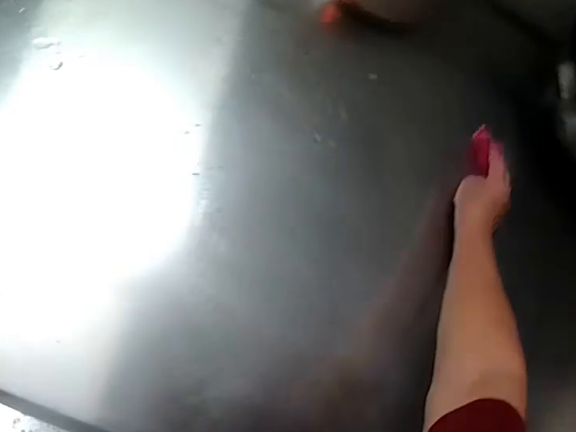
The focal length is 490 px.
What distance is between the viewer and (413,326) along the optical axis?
0.570 meters

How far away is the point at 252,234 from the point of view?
524mm

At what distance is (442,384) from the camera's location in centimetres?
40.3

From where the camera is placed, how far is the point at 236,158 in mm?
535

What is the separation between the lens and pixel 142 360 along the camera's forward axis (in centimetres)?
45.9

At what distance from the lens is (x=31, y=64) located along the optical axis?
1.645 feet

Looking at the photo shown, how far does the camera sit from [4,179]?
1.502ft

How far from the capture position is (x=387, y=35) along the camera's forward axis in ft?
2.280

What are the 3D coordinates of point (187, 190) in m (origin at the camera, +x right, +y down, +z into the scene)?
(-0.105, -0.028, 0.507)

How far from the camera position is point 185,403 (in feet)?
1.526

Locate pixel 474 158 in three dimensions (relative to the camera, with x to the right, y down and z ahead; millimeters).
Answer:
(253, -82, 618)
